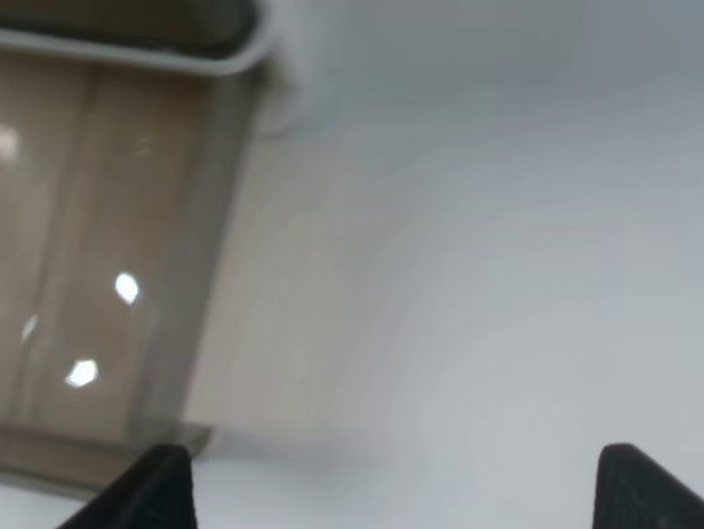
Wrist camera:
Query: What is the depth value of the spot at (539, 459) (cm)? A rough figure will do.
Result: 38
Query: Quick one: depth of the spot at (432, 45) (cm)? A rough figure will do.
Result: 40
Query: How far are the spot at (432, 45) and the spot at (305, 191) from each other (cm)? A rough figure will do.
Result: 10
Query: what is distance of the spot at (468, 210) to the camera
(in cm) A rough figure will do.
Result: 39
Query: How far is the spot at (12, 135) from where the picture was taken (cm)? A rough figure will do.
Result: 38
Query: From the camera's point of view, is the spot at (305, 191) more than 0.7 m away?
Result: nope
